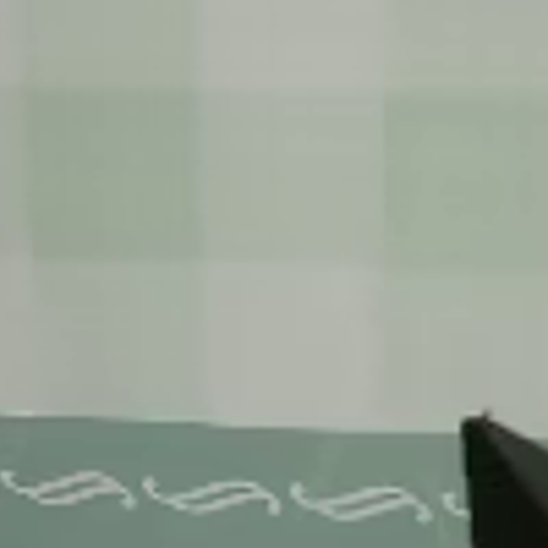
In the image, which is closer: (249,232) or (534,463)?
(534,463)

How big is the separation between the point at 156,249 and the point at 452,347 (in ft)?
0.236

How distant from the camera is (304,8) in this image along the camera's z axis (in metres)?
0.268

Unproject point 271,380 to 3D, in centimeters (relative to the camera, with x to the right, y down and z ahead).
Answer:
(-0.1, 2.5, 30.0)

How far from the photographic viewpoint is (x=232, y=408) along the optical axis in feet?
0.995

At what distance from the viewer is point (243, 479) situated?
12.20 inches

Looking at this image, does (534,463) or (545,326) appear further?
(545,326)

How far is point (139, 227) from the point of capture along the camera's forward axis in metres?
0.289

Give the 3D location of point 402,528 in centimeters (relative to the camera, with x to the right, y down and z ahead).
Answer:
(3.1, 6.2, 31.1)

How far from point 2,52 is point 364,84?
0.265 feet

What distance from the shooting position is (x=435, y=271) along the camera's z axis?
287mm

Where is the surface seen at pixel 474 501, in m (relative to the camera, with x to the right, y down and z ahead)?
(0.030, 0.034, 0.194)

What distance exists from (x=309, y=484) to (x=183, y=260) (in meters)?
0.064

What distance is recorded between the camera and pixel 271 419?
30.4cm

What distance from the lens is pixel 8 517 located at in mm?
319

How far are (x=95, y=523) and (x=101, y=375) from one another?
0.134 ft

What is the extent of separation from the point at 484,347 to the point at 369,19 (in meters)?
0.081

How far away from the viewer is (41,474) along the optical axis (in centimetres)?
31.4

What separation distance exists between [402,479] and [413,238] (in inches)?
2.41

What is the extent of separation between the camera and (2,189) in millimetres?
288

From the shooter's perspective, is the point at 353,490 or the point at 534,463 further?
the point at 353,490
